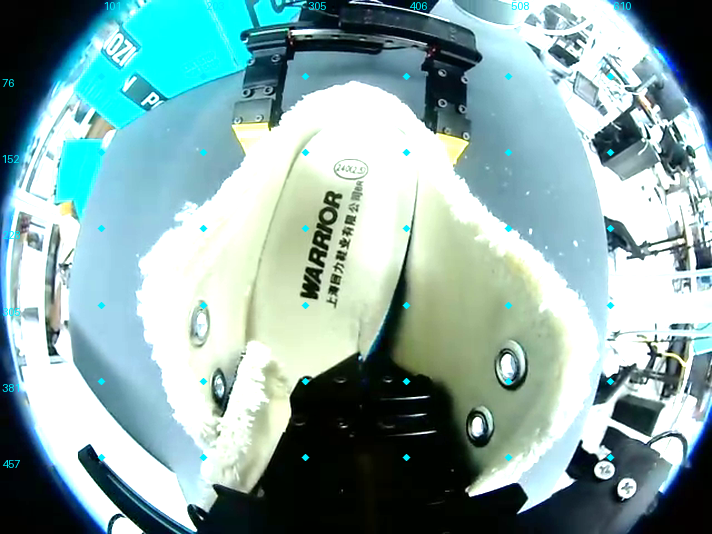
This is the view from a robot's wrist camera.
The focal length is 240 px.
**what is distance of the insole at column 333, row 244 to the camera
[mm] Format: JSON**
{"result_mm": 96}

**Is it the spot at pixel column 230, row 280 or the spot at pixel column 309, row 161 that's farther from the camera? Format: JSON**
{"result": "spot at pixel column 309, row 161"}

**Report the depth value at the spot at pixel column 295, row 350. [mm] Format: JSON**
{"result_mm": 94}

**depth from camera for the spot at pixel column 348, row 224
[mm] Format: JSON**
{"result_mm": 96}

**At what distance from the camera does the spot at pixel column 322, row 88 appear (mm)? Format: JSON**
{"result_mm": 142}

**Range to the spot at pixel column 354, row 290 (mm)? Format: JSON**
{"result_mm": 96}

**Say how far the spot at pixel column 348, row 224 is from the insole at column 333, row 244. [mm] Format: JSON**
{"result_mm": 11}

